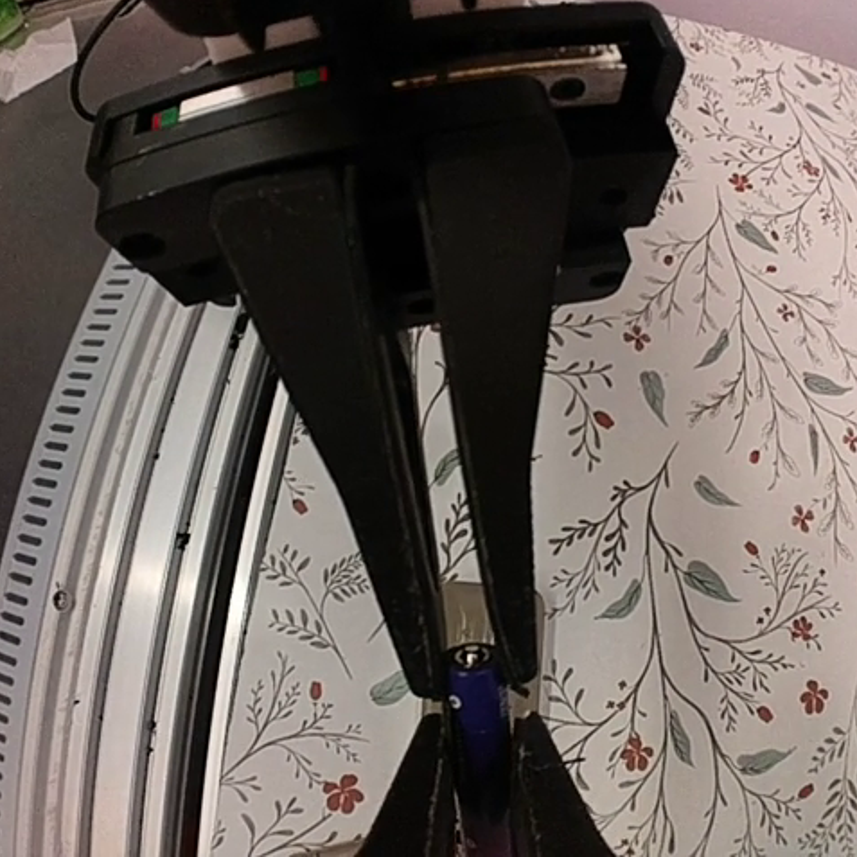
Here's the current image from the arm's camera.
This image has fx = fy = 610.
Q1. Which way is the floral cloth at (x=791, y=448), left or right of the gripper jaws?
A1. right

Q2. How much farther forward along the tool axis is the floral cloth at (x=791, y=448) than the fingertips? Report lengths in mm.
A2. 204 millimeters

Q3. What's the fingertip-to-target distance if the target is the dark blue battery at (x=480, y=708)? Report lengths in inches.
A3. 0.5 inches

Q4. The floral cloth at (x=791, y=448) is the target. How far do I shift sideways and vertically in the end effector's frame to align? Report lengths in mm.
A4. right: 172 millimeters, down: 54 millimeters

